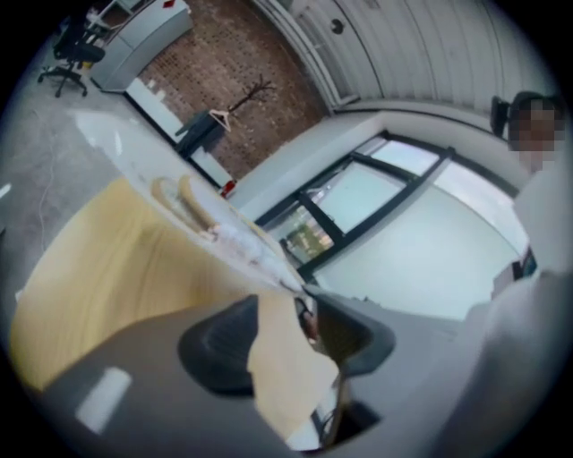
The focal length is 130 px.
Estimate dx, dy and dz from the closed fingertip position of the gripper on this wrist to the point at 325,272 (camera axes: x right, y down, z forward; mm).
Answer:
(277, 273, 860)

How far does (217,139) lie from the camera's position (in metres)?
1.787

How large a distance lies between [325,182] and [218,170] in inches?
70.69

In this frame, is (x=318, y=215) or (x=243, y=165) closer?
(x=318, y=215)

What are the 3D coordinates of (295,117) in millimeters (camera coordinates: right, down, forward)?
(127, -1965, 1954)

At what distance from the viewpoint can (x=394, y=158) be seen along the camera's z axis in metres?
1.256

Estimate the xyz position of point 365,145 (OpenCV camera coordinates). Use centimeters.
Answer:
(101.1, -109.3, 143.2)

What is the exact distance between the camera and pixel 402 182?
0.969 m

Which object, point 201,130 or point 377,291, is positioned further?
point 201,130

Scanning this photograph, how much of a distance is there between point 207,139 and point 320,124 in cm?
189.7

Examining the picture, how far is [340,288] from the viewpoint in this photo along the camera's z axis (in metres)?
0.862

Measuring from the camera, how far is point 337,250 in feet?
2.902

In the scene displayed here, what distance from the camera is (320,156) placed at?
4.619 feet

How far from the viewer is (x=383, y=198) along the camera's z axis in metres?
1.065

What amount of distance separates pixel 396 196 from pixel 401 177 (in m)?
0.317

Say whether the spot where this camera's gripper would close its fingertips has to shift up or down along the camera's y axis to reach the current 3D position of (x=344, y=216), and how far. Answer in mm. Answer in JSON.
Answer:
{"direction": "up", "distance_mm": 182}

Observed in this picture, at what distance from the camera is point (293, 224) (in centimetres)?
162.9

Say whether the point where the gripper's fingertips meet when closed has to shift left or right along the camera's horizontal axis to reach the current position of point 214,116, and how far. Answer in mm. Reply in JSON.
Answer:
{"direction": "left", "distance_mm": 996}

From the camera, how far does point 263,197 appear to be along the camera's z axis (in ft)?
4.906

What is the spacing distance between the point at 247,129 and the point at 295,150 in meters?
0.961

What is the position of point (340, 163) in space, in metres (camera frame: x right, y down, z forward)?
(0.645, -0.809, 1.480)

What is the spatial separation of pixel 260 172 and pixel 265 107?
1.130 m

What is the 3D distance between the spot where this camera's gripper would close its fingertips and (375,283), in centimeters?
91.6

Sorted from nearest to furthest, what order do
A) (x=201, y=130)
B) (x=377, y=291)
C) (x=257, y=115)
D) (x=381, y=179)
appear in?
(x=377, y=291), (x=381, y=179), (x=201, y=130), (x=257, y=115)

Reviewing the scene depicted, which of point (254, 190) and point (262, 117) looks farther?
point (262, 117)

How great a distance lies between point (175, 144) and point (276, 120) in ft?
5.479

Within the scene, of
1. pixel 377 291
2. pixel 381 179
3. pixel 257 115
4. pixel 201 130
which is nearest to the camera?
pixel 377 291
